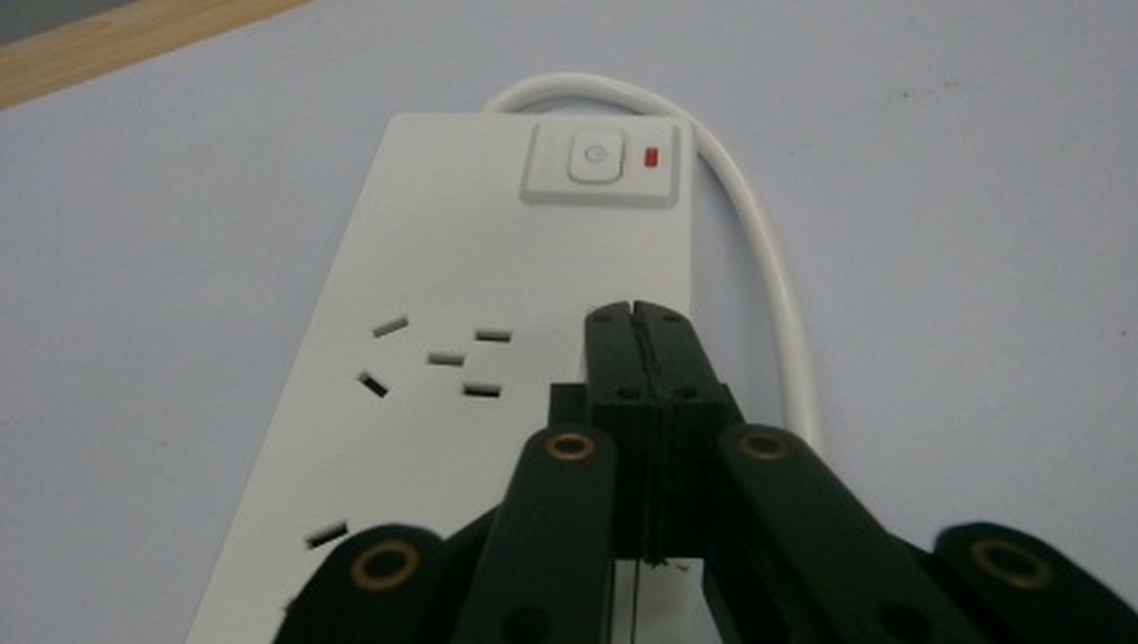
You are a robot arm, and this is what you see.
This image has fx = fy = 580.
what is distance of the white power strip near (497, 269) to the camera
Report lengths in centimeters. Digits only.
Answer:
13.5
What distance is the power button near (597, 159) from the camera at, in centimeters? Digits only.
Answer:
14.6
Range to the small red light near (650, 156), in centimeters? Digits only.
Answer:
14.6
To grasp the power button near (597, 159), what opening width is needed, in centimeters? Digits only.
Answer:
1.3
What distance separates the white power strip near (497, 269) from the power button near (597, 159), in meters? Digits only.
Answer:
0.039
